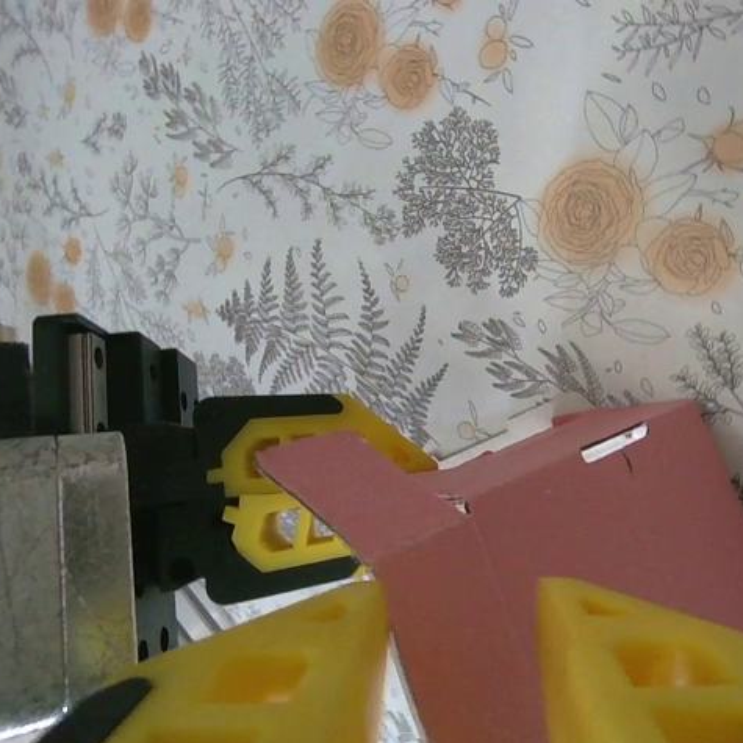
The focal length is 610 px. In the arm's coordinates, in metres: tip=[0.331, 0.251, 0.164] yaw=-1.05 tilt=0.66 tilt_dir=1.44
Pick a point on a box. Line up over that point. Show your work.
Box: at (643, 520)
Spot straight below the gripper: (570, 527)
Error right in the image: about 0.007 m
Error up in the image: about -0.006 m
Image right, in the arm's axes = (cos(yaw), sin(yaw)) = (cos(-1.05), sin(-1.05)) = (0.498, -0.867)
Image up, in the arm's axes = (-sin(yaw), cos(yaw)) = (0.867, 0.498)
Move = error right * image right + error up * image up = 0.007 * (0.498, -0.867) + (-0.006) * (0.867, 0.498) = (-0.002, -0.009) m
Goal = tip + move = (0.331, 0.251) + (-0.002, -0.009) = (0.329, 0.242) m
Distance to move = sqrt((-0.002)^2 + (-0.009)^2) = 0.009 m
Already lined up (within 0.02 m)? 0.009 < 0.02, so yes
